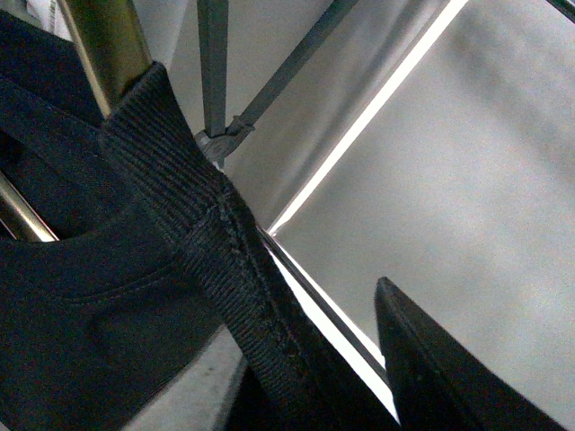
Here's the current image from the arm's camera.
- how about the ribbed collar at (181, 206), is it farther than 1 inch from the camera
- yes
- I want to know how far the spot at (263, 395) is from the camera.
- About 2.6 inches from the camera.
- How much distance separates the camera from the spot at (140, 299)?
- Approximately 4.1 inches.
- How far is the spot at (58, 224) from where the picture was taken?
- Roughly 5.0 inches from the viewpoint.
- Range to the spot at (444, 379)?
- That's 2.6 inches.
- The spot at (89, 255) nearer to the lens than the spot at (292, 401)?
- no
